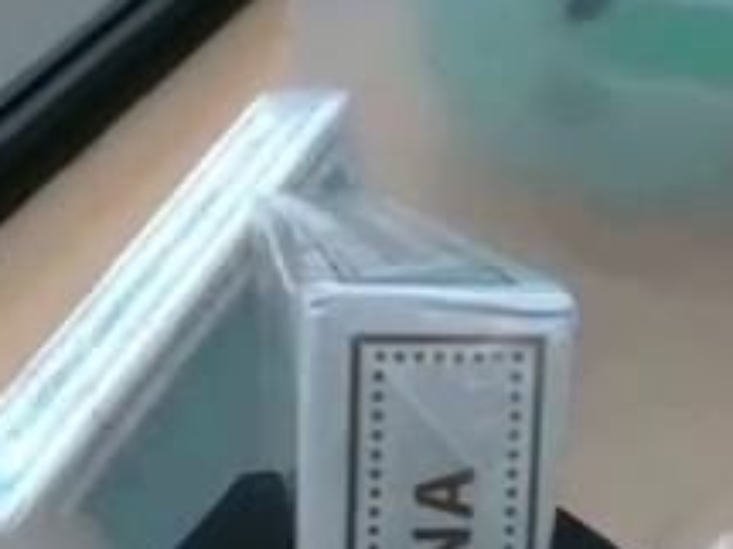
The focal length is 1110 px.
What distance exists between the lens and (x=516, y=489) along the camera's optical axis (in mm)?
74

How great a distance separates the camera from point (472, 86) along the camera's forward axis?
0.810 feet

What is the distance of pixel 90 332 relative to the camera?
0.490 ft

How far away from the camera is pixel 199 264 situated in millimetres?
158

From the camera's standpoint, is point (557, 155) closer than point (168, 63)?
Yes

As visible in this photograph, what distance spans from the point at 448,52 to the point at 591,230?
50mm

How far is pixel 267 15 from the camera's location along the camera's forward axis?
339 millimetres

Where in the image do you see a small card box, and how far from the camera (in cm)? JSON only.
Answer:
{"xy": [417, 496], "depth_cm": 7.3}

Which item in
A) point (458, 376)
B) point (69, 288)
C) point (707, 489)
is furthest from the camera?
point (69, 288)

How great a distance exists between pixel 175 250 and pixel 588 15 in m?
0.101

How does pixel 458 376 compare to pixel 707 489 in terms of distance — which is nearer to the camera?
pixel 458 376

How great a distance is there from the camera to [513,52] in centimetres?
23.4

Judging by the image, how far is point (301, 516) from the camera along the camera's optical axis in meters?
0.074

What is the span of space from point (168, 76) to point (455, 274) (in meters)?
0.259

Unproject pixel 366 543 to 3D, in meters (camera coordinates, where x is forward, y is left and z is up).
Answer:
(0.073, 0.000, -0.018)

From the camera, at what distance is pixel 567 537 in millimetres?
89

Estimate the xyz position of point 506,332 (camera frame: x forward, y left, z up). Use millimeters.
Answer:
(72, -9, -4)

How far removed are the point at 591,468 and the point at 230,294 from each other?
84 mm
